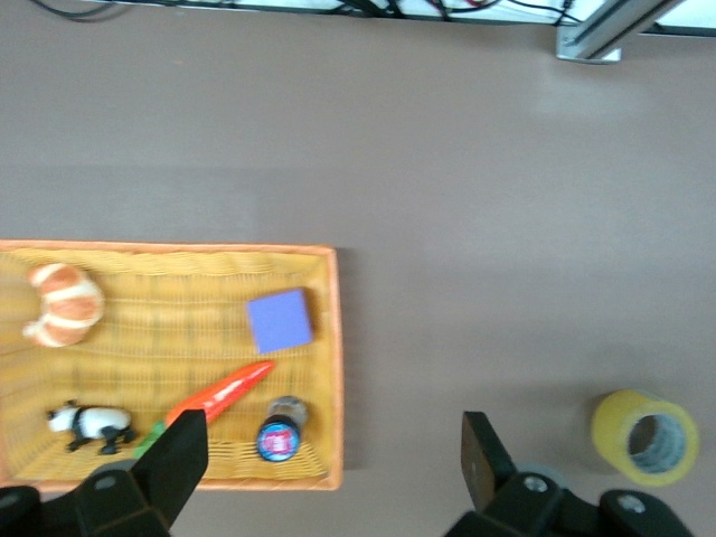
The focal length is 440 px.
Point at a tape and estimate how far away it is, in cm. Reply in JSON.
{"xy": [644, 435], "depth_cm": 58.5}
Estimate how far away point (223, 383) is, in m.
0.522
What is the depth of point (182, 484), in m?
0.130
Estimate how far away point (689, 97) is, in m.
0.568
